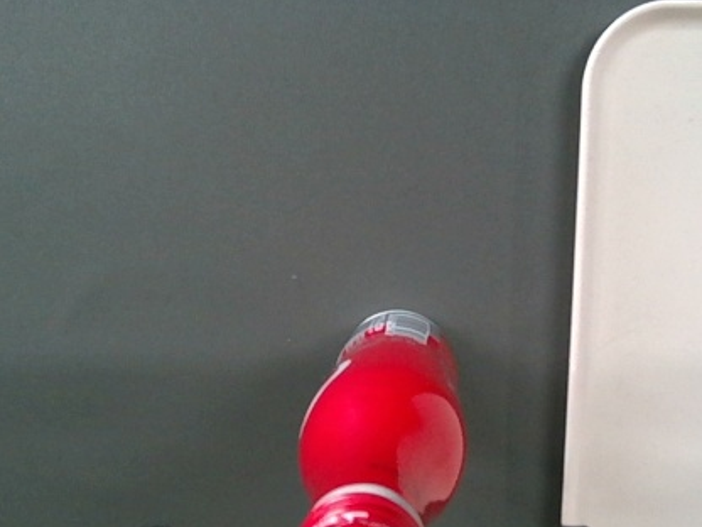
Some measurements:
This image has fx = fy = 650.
Depth reading at the bottle at 378,450 (centimetres)? Answer in a sentence.
The bottle at 378,450 sits about 16.7 cm away.
What's the z-distance of the surface at 456,217 from the camera (centimetres)? Answer in a sentence.
It's roughly 29.9 cm from the lens.
Along the viewing direction, how far away is the surface at 64,26 (centimetres)? Answer in a sentence.
I'd estimate 30.9 cm.
What's the depth of the surface at 517,125 in this frame (centimetres)? Answer in a sentence.
It's 29.3 cm away.
How far into the scene is the surface at 171,59, counting from the camera (centimetres)? Tell me briefly.
Around 30.6 cm.
Tell me if the surface at 340,36 is nearer to the camera than 20 cm.
No
Along the viewing direction, how far away is the surface at 37,68 (centimetres)? Tell me briefly.
31.2 cm or so.
Report the depth value at the surface at 571,12. Report lengths in centimetres. Tell me briefly.
28.7 cm or so.
